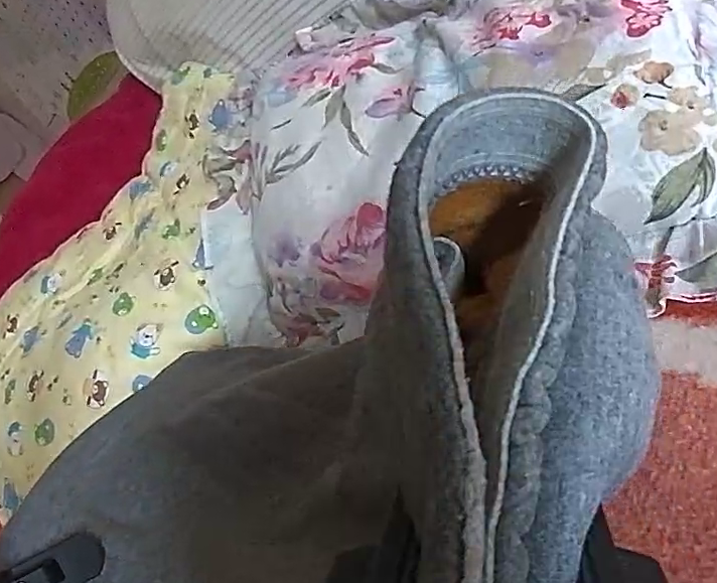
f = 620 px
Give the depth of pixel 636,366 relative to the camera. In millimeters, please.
It's 105mm away.
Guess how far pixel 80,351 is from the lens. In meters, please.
Looks like 0.520m.
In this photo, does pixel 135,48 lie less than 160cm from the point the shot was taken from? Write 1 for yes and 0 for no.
1
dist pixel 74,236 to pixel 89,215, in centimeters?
About 3.4cm.
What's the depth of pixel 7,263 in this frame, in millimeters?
That's 679mm.
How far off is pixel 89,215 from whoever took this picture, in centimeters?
Approximately 68.9cm.
